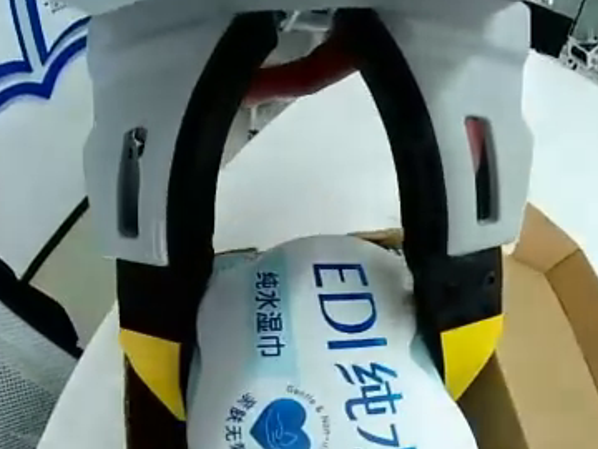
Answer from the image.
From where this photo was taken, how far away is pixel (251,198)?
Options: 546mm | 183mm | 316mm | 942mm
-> 316mm
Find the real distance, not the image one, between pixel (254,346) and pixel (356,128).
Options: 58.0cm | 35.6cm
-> 35.6cm
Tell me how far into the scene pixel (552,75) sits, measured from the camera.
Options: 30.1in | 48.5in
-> 30.1in
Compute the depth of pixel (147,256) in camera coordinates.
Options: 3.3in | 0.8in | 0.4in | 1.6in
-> 3.3in
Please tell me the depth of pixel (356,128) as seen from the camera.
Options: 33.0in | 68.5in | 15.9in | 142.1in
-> 15.9in
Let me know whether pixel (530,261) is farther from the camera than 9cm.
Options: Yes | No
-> Yes
